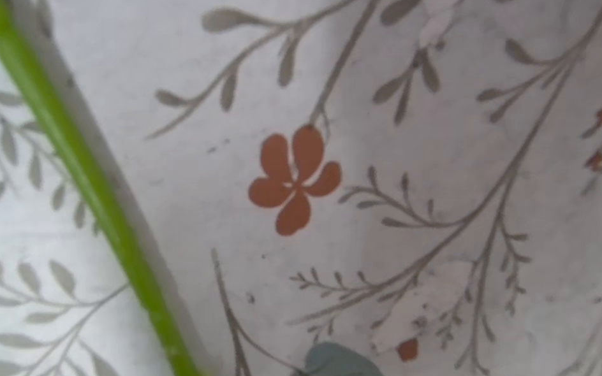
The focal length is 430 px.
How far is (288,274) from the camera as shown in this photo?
0.090m

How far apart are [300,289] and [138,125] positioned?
45 millimetres

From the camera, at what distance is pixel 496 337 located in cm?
10.8

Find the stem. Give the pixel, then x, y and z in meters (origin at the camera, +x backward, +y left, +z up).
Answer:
[58,125], at (-0.070, 0.041, 0.010)

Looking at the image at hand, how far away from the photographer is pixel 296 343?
0.094 meters

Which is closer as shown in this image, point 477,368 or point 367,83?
point 367,83

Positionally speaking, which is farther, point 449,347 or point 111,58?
point 449,347

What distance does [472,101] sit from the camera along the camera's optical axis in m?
0.092

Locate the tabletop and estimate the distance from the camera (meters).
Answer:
(463,73), 0.090 meters

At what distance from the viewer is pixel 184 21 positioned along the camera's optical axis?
0.074m

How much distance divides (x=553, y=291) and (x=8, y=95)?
12.3cm

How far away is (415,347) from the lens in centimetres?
10.3

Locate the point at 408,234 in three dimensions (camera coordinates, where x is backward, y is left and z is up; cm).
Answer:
(-9.5, -2.2, -1.0)

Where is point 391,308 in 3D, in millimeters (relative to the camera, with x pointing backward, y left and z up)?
(-98, -20, -26)

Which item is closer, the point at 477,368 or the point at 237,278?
the point at 237,278

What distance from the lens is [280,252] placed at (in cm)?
8.8

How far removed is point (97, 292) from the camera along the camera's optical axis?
0.079 m
